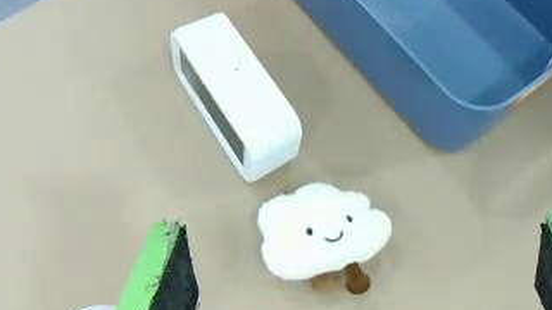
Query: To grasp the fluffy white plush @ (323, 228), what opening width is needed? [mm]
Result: 96 mm
